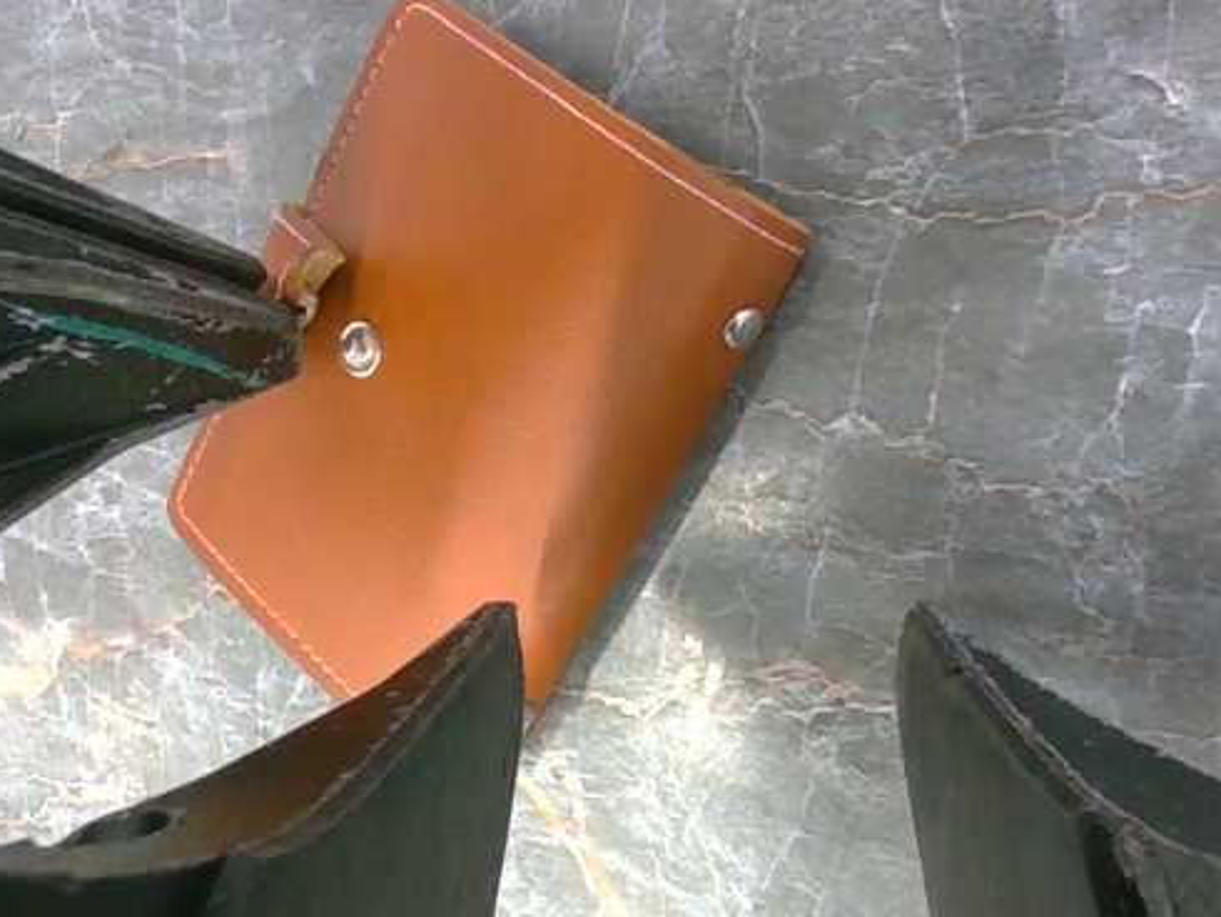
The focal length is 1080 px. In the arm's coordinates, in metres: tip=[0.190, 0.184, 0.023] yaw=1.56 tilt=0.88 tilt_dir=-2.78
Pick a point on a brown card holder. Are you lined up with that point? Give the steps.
Brown card holder: at (434, 487)
Spot straight below the gripper: (757, 601)
Error right in the image ≈ -0.050 m
Error up in the image ≈ 0.016 m
Image right, in the arm's axes = (cos(yaw), sin(yaw)) = (cos(1.56), sin(1.56)) = (0.011, 1.000)
Image up, in the arm's axes = (-sin(yaw), cos(yaw)) = (-1.000, 0.011)
Move = error right · image right + error up · image up = -0.050 · (0.011, 1.000) + 0.016 · (-1.000, 0.011) = (-0.017, -0.050) m
Goal = tip + move = (0.190, 0.184) + (-0.017, -0.050) = (0.173, 0.134) m
Length of the move = √((-0.017)² + (-0.050)²) = 0.053 m
Lined up (within 0.02 m)? 0.053 ≥ 0.02, so no
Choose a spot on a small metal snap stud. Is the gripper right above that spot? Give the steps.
Small metal snap stud: at (362, 337)
Spot straight below the gripper: (757, 601)
Error right in the image ≈ -0.062 m
Error up in the image ≈ 0.040 m
Image right, in the arm's axes = (cos(yaw), sin(yaw)) = (cos(1.56), sin(1.56)) = (0.011, 1.000)
Image up, in the arm's axes = (-sin(yaw), cos(yaw)) = (-1.000, 0.011)
Move = error right · image right + error up · image up = -0.062 · (0.011, 1.000) + 0.040 · (-1.000, 0.011) = (-0.041, -0.062) m
Goal = tip + move = (0.190, 0.184) + (-0.041, -0.062) = (0.149, 0.122) m
Length of the move = √((-0.041)² + (-0.062)²) = 0.074 m
Lined up (within 0.02 m)? 0.074 ≥ 0.02, so no
